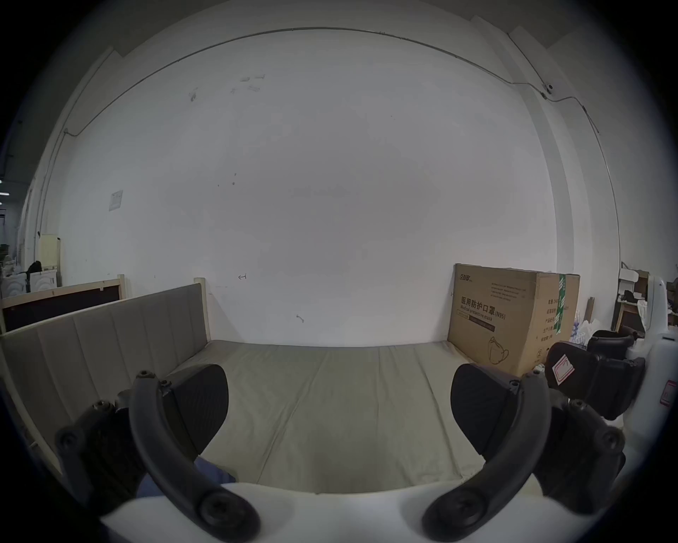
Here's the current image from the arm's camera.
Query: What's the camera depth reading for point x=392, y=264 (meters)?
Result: 1.089m.
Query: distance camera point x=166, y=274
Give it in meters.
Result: 1.006m.
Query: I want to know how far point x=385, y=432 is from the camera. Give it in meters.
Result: 0.462m.
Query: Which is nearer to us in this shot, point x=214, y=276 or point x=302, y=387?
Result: Point x=302, y=387.
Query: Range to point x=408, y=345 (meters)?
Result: 1.101m.
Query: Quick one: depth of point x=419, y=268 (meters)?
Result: 1.102m.
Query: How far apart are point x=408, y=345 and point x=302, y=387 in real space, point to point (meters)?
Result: 0.688m.
